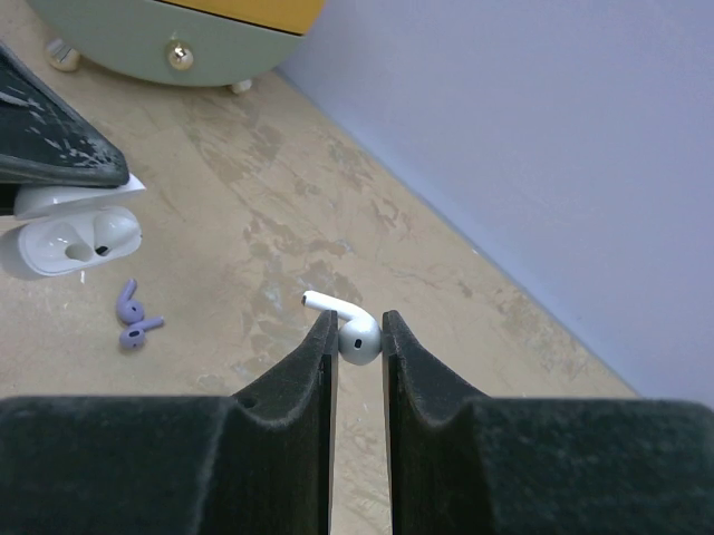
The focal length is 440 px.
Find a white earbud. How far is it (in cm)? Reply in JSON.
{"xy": [360, 334], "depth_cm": 14.0}
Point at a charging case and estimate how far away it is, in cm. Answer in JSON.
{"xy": [60, 244], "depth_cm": 15.6}
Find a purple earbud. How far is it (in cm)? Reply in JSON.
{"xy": [129, 311], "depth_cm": 29.4}
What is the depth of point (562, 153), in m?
0.474
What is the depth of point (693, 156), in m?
0.426
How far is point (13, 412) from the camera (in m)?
0.034
